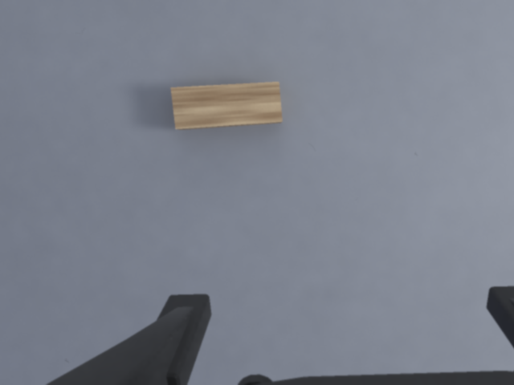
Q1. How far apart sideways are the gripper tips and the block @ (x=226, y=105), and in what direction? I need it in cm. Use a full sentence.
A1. I need to move sideways to line up with the block @ (x=226, y=105), and the move is 4.6 centimetres left.

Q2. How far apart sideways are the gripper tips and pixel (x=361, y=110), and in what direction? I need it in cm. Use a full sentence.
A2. I need to move sideways to line up with pixel (x=361, y=110), and the move is 1.7 centimetres right.

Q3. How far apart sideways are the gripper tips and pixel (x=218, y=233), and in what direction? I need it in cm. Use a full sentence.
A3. I need to move sideways to line up with pixel (x=218, y=233), and the move is 5.4 centimetres left.

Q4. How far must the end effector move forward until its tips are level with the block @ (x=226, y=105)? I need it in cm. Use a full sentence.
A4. Looking down the gripper's axis, the fingertips are behind the block @ (x=226, y=105) by 9.9 centimetres.

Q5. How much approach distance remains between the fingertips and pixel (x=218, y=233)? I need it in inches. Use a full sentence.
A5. The approach-axis offset between the TCP and pixel (x=218, y=233) is 3.8 inches.

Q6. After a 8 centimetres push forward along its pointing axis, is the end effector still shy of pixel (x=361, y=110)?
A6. yes

